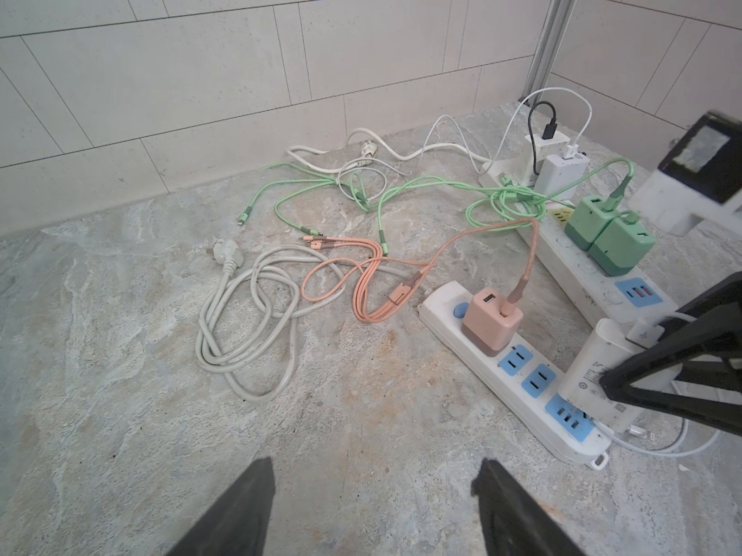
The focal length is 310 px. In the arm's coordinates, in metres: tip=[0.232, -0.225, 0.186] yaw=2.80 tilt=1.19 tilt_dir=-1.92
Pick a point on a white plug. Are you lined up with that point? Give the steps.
White plug: at (593, 370)
Spot straight below the gripper: (375, 535)
Error right in the picture ≈ 0.158 m
Error up in the picture ≈ 0.082 m
Picture right, in the arm's axes = (cos(yaw), sin(yaw)) = (cos(2.80), sin(2.80)) = (-0.942, 0.335)
Picture up, in the arm's axes = (-sin(yaw), cos(yaw)) = (-0.335, -0.942)
Move = error right × picture right + error up × picture up = 0.158 × (-0.942, 0.335) + 0.082 × (-0.335, -0.942) = (-0.176, -0.024) m
Goal = tip + move = (0.232, -0.225) + (-0.176, -0.024) = (0.056, -0.249) m
Distance to move = √((-0.176)² + (-0.024)²) = 0.178 m
Lined up (within 0.02 m)? 0.178 ≥ 0.02, so no
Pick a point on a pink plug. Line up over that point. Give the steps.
Pink plug: at (493, 319)
Spot straight below the gripper: (375, 535)
Error right in the picture ≈ 0.100 m
Error up in the picture ≈ 0.132 m
Picture right, in the arm's axes = (cos(yaw), sin(yaw)) = (cos(2.80), sin(2.80)) = (-0.942, 0.335)
Picture up, in the arm's axes = (-sin(yaw), cos(yaw)) = (-0.335, -0.942)
Move = error right × picture right + error up × picture up = 0.100 × (-0.942, 0.335) + 0.132 × (-0.335, -0.942) = (-0.138, -0.091) m
Goal = tip + move = (0.232, -0.225) + (-0.138, -0.091) = (0.094, -0.316) m
Distance to move = √((-0.138)² + (-0.091)²) = 0.165 m
Lined up to begin with (within 0.02 m)? 0.165 ≥ 0.02, so no
